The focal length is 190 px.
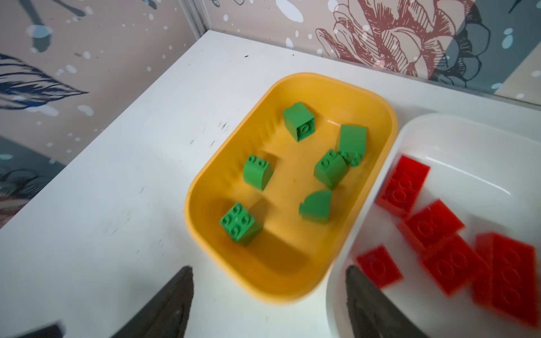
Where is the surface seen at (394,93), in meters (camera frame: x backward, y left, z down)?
(-0.304, -0.201, -0.108)

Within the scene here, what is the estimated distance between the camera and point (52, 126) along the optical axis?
0.38m

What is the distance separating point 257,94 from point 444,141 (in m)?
0.28

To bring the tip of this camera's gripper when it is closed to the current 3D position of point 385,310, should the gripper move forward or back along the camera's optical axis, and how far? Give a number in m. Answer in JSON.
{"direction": "back", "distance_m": 0.029}

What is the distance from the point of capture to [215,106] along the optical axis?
364 mm

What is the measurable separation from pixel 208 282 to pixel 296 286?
115mm

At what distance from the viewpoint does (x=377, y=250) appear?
0.632 feet

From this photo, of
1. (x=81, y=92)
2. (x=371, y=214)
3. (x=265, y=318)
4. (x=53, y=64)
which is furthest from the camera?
(x=81, y=92)

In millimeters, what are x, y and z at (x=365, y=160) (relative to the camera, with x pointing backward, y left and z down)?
(-252, -126, -6)

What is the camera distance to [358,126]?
249 millimetres

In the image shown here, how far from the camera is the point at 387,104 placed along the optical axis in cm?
21.7

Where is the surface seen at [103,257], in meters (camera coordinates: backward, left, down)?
(-0.266, 0.234, 0.121)

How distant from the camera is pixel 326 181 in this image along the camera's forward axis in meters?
0.24

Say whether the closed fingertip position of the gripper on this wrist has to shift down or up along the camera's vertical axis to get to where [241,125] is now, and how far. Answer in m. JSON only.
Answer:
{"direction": "up", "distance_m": 0.099}

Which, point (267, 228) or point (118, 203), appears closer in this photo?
point (267, 228)

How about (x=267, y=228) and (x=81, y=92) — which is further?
(x=81, y=92)

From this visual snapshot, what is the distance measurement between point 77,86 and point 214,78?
276 mm

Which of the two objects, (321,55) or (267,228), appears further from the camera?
(321,55)

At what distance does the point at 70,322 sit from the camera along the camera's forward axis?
0.774 ft

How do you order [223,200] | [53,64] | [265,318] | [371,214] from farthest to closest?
[53,64]
[223,200]
[371,214]
[265,318]

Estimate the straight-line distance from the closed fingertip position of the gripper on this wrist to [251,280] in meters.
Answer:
0.09

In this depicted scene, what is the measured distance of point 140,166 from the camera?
0.33 metres

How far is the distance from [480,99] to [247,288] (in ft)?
1.29

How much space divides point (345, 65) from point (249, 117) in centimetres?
22.8

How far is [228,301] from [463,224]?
258mm

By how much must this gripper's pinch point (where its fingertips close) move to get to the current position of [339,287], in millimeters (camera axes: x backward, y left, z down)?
(-64, -59, 44)

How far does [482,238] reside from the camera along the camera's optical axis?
0.19m
